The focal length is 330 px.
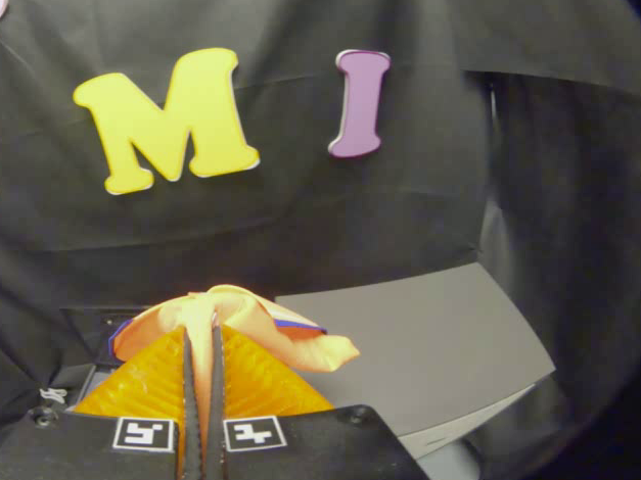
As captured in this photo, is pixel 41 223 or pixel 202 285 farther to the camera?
pixel 202 285

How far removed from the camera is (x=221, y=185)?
72.8 centimetres

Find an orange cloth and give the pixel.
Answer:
(260,326)

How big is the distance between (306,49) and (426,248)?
698 mm

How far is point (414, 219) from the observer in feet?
3.04

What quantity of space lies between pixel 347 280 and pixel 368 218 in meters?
0.24

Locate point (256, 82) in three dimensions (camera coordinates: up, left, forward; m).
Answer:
(0.381, 0.117, 0.614)

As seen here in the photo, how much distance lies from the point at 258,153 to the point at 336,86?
263mm

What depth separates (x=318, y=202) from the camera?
0.85 metres

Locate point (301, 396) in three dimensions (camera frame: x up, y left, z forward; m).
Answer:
(-0.059, 0.002, 0.098)

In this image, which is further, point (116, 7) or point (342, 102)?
point (342, 102)

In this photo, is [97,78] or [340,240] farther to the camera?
[340,240]

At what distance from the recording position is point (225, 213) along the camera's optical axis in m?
0.78

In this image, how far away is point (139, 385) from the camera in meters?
0.09

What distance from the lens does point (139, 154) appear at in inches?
24.17

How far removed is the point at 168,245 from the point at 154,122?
375 millimetres

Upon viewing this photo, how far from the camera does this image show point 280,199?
80.8 cm

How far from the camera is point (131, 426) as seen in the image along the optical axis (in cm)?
6.1

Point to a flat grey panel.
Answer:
(423,346)

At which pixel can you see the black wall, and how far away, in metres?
(198, 234), 0.791 metres
